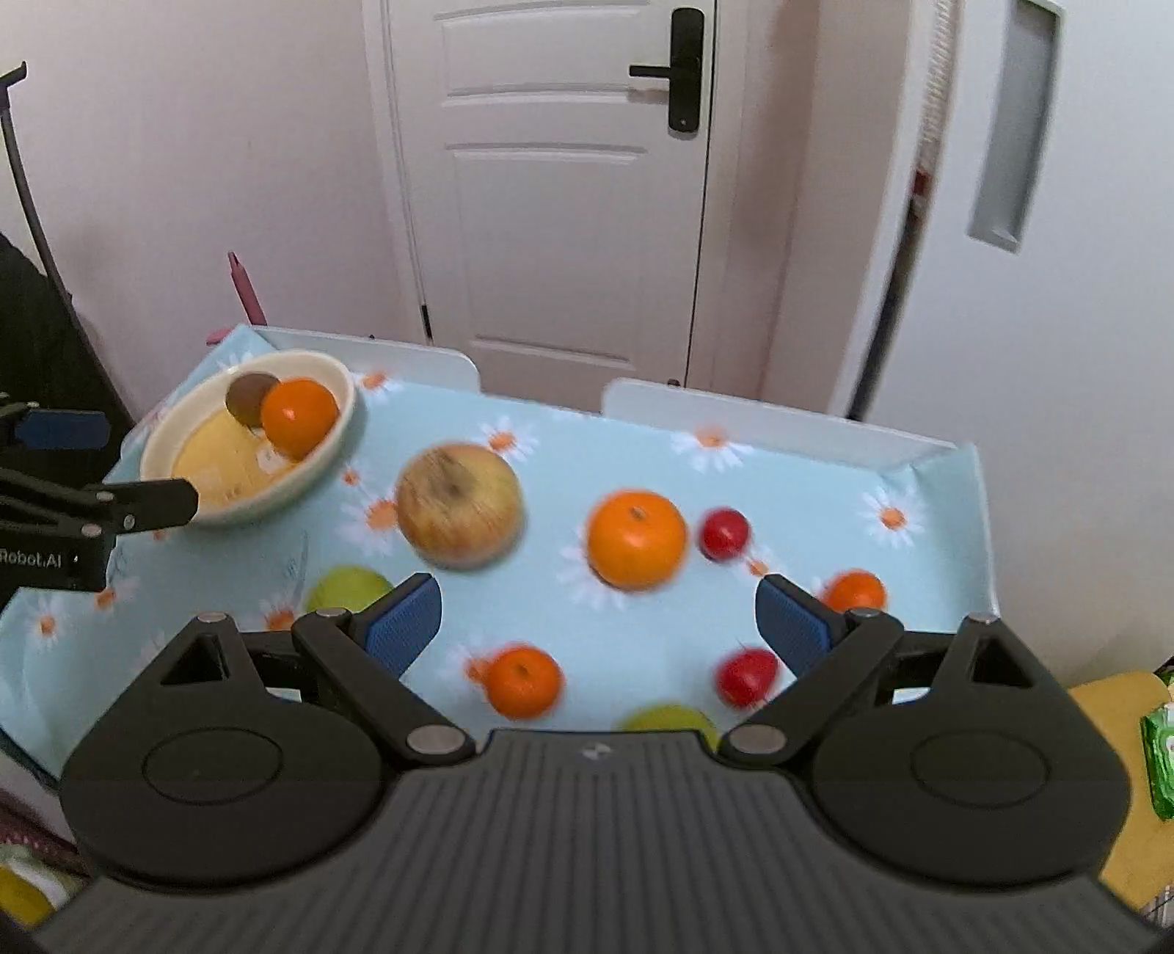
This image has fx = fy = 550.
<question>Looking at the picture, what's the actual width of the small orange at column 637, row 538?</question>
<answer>Somewhere near 56 millimetres.</answer>
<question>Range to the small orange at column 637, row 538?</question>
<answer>Around 288 millimetres.</answer>
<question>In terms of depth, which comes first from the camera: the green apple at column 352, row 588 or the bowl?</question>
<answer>Should be the green apple.</answer>
